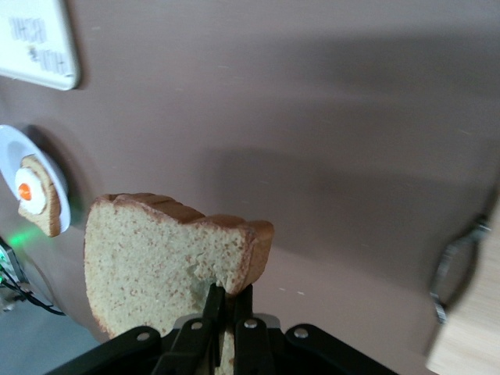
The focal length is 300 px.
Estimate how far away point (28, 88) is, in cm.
48.7
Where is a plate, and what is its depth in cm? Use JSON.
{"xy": [16, 146], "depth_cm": 55.0}
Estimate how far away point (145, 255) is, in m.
0.172
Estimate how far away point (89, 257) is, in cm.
20.7
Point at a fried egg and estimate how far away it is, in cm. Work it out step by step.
Location: (32, 197)
Endpoints: (22, 168), (37, 214)
Size in the image = √((37 − 22)² + (214 − 168)²) = 48 px
Physical size ≈ 9.0 cm
Distance from the camera = focal length × physical size / size in the image = 300 × 9.0 / 48 = 56.2 cm
